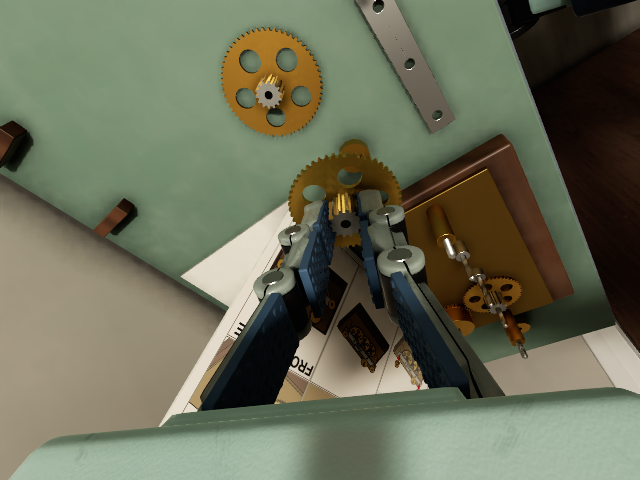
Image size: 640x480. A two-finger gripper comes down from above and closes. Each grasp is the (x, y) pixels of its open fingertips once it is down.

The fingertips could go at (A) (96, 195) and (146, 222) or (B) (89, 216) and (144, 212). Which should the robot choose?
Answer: A

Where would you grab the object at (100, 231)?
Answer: [[99, 204], [132, 225]]

